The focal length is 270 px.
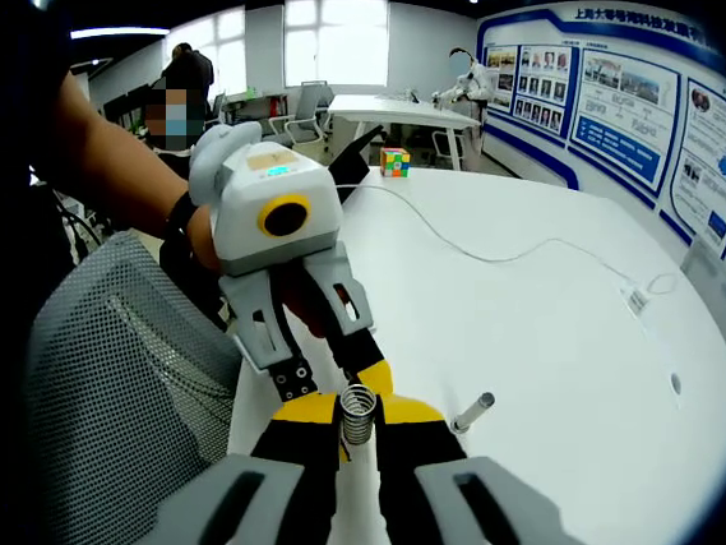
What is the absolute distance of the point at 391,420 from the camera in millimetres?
82

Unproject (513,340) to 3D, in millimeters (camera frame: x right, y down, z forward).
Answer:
(167, 75, 259)

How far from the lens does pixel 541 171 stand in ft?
8.109

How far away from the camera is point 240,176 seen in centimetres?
11.3

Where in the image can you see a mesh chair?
(114,375)

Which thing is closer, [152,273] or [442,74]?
[152,273]

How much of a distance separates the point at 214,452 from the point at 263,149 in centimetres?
24.6

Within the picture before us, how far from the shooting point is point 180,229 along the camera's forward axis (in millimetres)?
186

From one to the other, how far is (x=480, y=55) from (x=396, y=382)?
501.7cm

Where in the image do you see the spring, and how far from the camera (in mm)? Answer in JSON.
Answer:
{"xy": [355, 414], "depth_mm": 109}

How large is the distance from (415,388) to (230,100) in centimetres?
469.3

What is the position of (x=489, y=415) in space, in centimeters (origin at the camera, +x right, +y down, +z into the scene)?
(11.2, 12.7, 19.6)

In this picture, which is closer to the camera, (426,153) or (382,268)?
(382,268)

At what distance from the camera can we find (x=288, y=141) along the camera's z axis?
221.0 cm

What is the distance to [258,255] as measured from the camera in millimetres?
144

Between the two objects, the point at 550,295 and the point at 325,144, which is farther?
the point at 325,144

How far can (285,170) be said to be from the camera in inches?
4.68

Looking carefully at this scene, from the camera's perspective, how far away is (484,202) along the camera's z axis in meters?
0.522

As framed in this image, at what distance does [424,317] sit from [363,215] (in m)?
0.231
